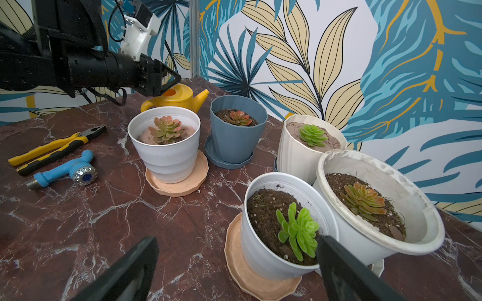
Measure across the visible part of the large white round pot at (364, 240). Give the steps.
Real size ≈ 16.4 cm
Edges: (352, 150), (400, 252)
Size in the image = √((400 − 352)² + (252 − 150)²) = 113 px
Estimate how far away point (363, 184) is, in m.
0.319
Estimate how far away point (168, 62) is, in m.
0.742
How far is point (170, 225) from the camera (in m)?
0.310
